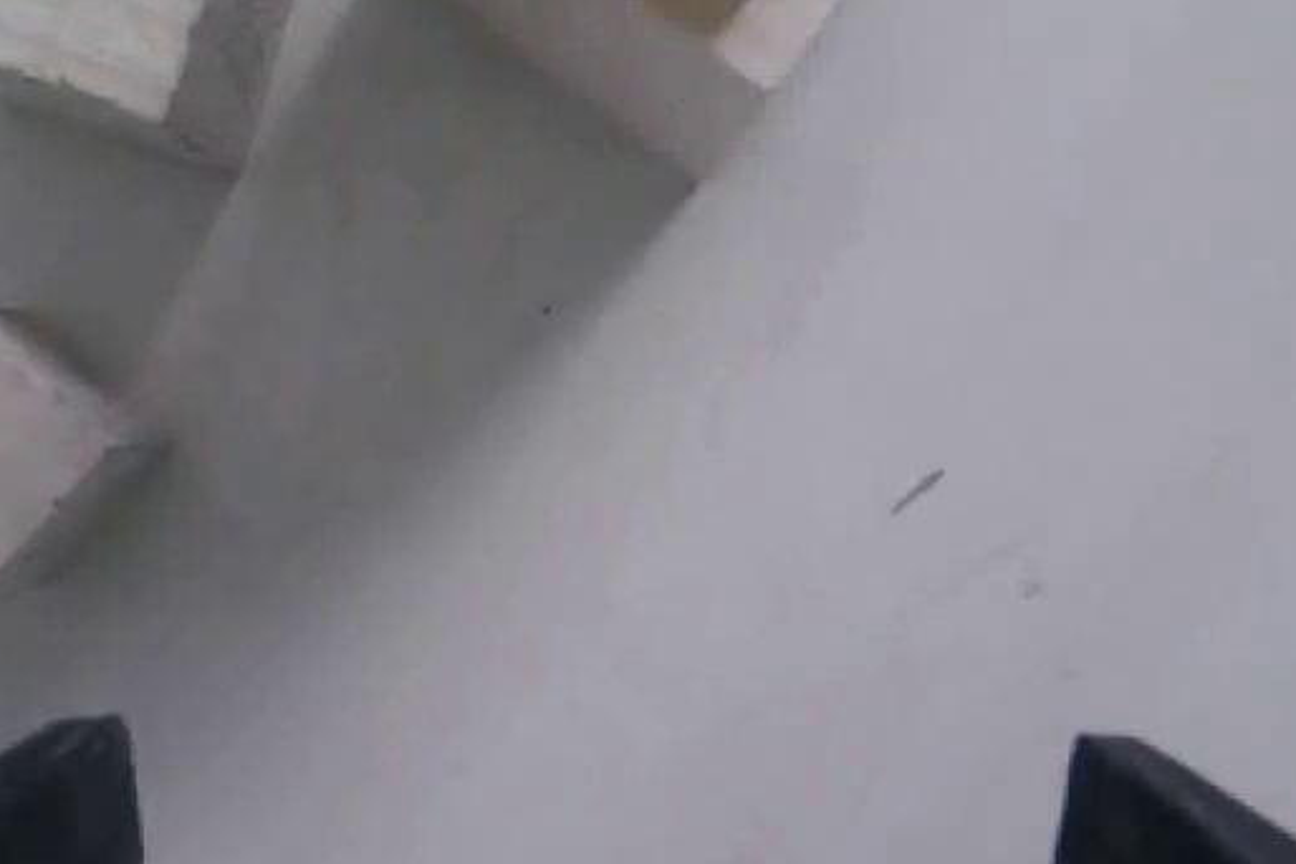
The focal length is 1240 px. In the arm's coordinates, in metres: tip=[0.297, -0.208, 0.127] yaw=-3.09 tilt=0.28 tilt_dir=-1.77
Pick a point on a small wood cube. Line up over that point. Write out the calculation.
Small wood cube: pixel (145, 36)
Spot straight below the gripper: (558, 577)
Gap right in the image ≈ -0.069 m
Gap up in the image ≈ 0.098 m
Image right, in the arm's axes = (cos(yaw), sin(yaw)) = (cos(-3.09), sin(-3.09)) = (-0.999, -0.052)
Image up, in the arm's axes = (-sin(yaw), cos(yaw)) = (0.052, -0.999)
Move = gap right · image right + gap up · image up = -0.069 · (-0.999, -0.052) + 0.098 · (0.052, -0.999) = (0.074, -0.094) m
Goal = tip + move = (0.297, -0.208) + (0.074, -0.094) = (0.371, -0.302) m
Length of the move = √(0.074² + (-0.094)²) = 0.120 m
Lined up before moving (within 0.02 m)? 0.120 ≥ 0.02, so no
